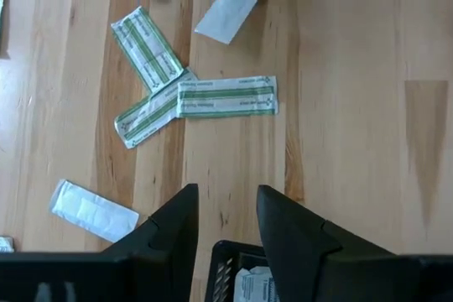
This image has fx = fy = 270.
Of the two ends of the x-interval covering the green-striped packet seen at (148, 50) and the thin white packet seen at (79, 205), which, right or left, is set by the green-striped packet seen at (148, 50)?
right
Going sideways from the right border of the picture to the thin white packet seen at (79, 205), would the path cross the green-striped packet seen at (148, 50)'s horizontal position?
yes
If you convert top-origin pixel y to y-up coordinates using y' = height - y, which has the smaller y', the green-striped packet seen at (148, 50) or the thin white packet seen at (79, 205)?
the thin white packet
